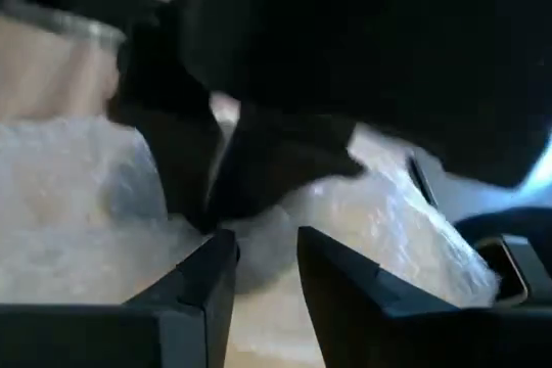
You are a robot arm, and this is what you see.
**Question:** What's the distance from my viewpoint to the wrap at pixel column 39, row 204?
**Answer:** I'd say 22.8 cm.

**Question:** Do I correct left or right to get aligned with the wrap at pixel column 39, row 204?
**Answer:** Left, I think.

